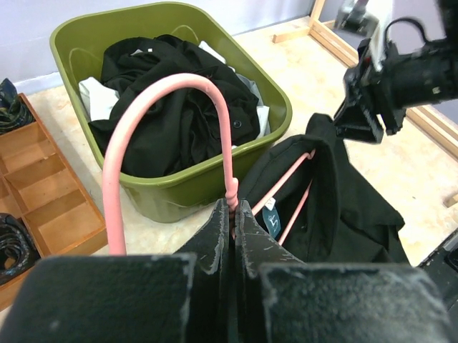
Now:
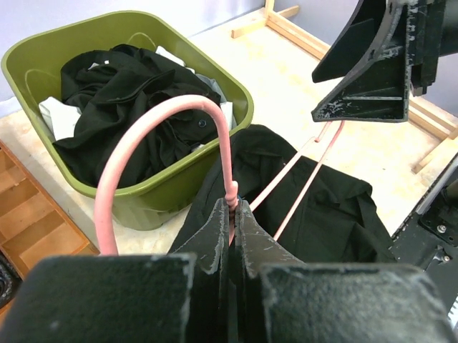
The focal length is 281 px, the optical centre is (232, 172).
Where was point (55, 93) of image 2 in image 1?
[96, 74]
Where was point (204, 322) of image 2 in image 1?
on the gripper
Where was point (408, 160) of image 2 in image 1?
[441, 192]
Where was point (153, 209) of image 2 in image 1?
[176, 203]
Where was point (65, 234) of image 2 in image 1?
[85, 213]
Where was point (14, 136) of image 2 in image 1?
[49, 111]
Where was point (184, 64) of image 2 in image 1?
[225, 62]
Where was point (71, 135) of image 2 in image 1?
[107, 117]
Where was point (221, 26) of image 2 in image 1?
[263, 30]
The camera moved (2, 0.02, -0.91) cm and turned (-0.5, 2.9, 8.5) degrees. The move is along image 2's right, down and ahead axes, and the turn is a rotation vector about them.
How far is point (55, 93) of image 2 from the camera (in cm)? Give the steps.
Same point in image 1: (96, 74)
Lens distortion: small
Corrected for the turn = (96, 74) rotated by (0.5, -2.9, -8.5) degrees = (64, 91)
Disparity in x = 64 - 55 = 9 px, too small to triangulate
Depth by eye ≈ 52.9 cm
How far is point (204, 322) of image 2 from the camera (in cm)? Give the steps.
Same point in image 1: it moves with the camera, so can't triangulate
Depth by eye ≈ 5.2 cm
